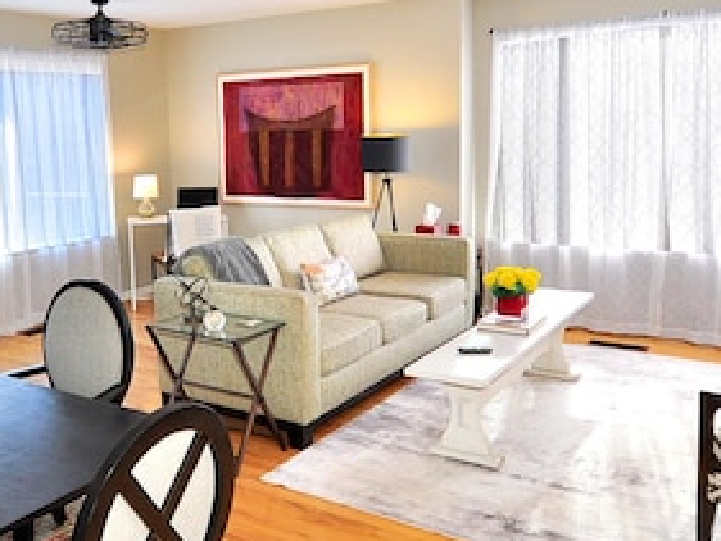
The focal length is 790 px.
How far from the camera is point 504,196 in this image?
636 cm

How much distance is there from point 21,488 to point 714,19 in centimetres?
525

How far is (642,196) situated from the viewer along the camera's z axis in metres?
5.92

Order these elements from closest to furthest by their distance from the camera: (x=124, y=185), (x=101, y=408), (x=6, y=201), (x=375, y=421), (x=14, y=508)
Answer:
(x=14, y=508)
(x=101, y=408)
(x=375, y=421)
(x=6, y=201)
(x=124, y=185)

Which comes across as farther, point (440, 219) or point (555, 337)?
point (440, 219)

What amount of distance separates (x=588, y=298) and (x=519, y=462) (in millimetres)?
1615

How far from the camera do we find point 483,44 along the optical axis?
622 cm

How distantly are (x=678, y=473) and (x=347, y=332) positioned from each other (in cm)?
162

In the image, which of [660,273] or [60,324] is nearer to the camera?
[60,324]

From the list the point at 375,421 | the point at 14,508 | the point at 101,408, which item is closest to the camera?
the point at 14,508

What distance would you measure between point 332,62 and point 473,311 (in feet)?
7.53

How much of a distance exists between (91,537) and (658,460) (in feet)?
10.2

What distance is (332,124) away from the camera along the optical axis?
651 cm

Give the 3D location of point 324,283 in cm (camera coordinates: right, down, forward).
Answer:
(-24, 7, 485)

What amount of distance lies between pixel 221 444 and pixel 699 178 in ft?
16.0

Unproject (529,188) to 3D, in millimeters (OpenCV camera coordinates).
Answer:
(1233, -630, 6259)

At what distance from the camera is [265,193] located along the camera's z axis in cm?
695

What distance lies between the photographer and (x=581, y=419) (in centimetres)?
438

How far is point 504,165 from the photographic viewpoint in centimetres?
631

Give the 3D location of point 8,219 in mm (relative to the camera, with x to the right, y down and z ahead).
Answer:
(-2715, -394, 5776)

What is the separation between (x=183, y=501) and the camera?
1595 millimetres

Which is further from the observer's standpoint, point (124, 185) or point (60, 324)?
point (124, 185)

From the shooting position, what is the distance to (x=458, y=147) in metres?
6.15
